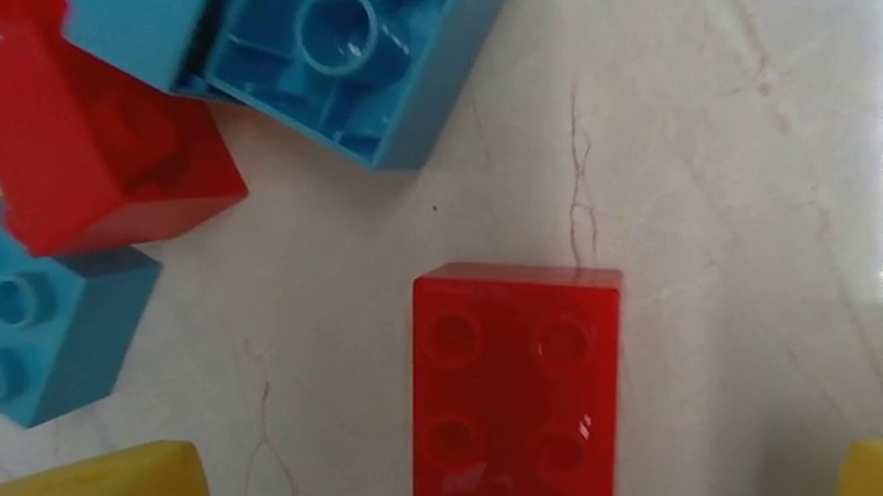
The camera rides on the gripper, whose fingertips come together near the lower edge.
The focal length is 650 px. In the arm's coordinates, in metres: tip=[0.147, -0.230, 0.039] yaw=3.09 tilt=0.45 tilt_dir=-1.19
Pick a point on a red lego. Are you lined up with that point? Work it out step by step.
Red lego: at (514, 427)
Where the gripper would land: (526, 464)
Offset right in the image ≈ -0.002 m
Offset up in the image ≈ 0.005 m
Image right, in the arm's axes = (cos(yaw), sin(yaw)) = (cos(3.09), sin(3.09)) = (-0.999, 0.052)
Image up, in the arm's axes = (-sin(yaw), cos(yaw)) = (-0.052, -0.999)
Move = offset right · image right + offset up · image up = -0.002 · (-0.999, 0.052) + 0.005 · (-0.052, -0.999) = (0.002, -0.005) m
Goal = tip + move = (0.147, -0.230) + (0.002, -0.005) = (0.149, -0.235) m
Distance to move = √(0.002² + (-0.005)²) = 0.005 m
Lined up (within 0.02 m)? 0.005 < 0.02, so yes
